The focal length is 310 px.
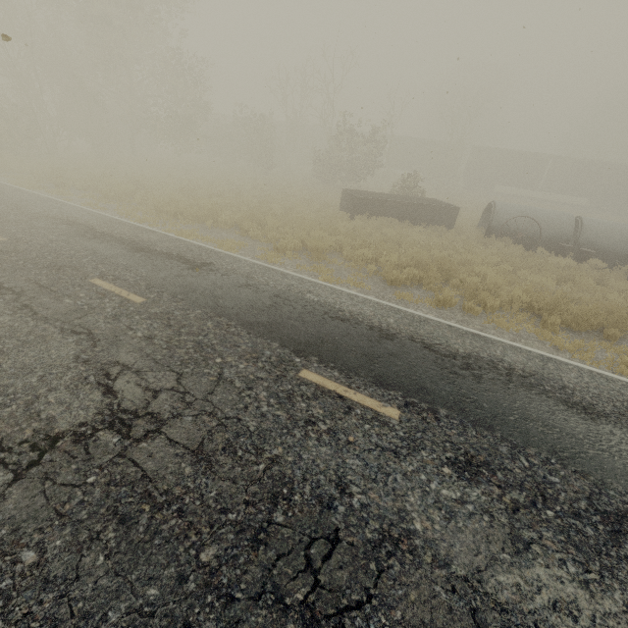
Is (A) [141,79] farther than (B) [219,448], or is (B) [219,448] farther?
(A) [141,79]

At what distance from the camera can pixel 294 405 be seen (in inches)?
162

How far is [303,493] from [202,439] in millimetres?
1272

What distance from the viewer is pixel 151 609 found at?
2.28 meters

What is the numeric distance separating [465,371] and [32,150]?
95.4 ft

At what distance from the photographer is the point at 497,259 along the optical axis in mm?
11727

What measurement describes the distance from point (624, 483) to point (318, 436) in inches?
142

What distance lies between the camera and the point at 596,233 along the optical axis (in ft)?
47.7

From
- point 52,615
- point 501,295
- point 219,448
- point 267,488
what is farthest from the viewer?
point 501,295

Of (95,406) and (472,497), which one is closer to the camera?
(472,497)

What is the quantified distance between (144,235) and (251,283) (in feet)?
15.0

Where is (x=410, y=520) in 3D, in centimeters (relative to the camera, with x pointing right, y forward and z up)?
(92, 300, -197)

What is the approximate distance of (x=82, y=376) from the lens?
4.14 m

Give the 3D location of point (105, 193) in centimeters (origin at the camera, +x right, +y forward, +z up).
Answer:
(-916, 1380, 528)

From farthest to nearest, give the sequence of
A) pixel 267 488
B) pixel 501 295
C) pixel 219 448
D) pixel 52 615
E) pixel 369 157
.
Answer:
pixel 369 157 > pixel 501 295 > pixel 219 448 > pixel 267 488 > pixel 52 615

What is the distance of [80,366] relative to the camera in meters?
4.29

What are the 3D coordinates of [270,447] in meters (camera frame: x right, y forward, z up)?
(-0.49, 3.52, -1.50)

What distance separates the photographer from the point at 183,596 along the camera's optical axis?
2363 mm

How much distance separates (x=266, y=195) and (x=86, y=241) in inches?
431

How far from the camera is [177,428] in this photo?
361 cm

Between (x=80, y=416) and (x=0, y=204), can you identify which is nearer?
(x=80, y=416)
